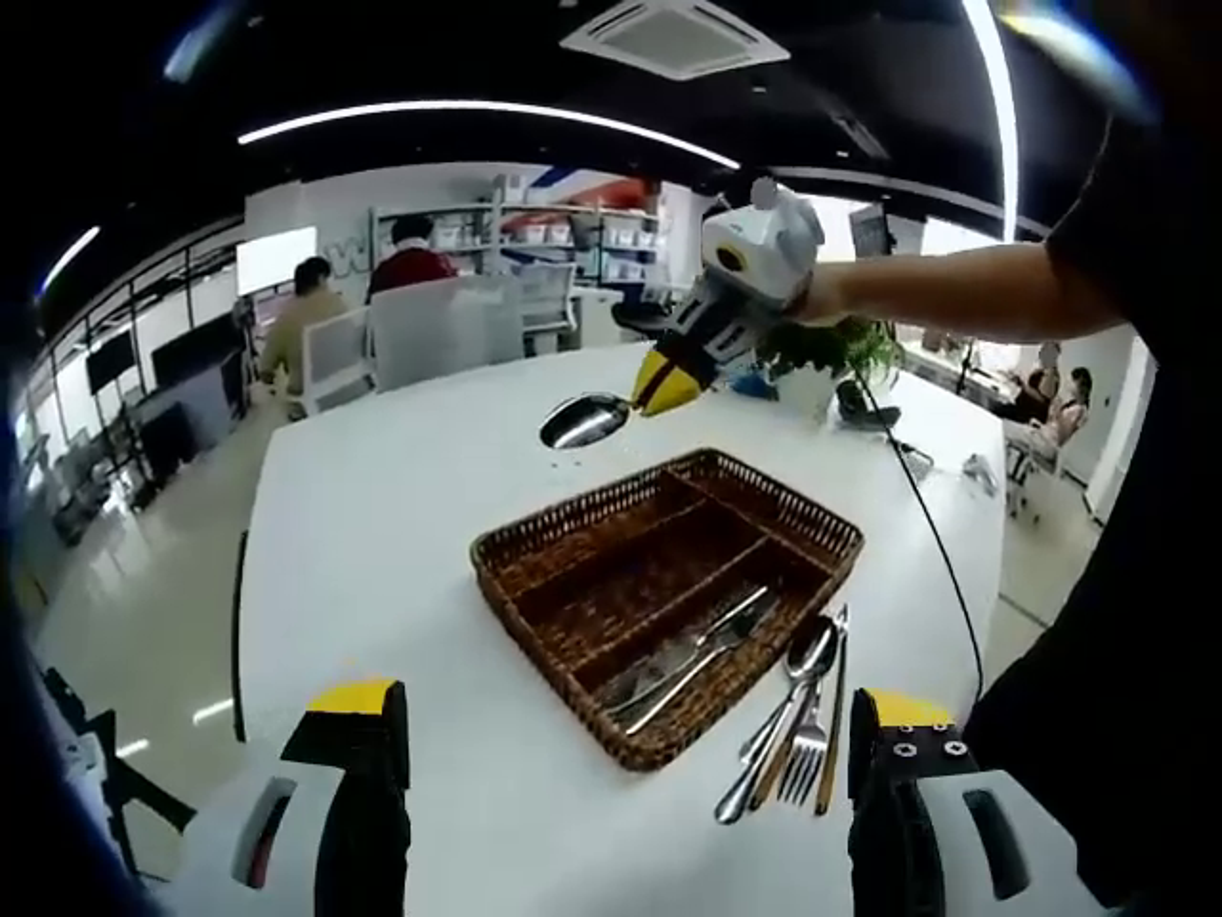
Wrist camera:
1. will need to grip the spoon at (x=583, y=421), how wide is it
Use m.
0.036 m
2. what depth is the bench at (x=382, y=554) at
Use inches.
15.4 in
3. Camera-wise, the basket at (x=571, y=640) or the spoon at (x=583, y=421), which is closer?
The spoon
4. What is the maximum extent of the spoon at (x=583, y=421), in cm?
6.8 cm
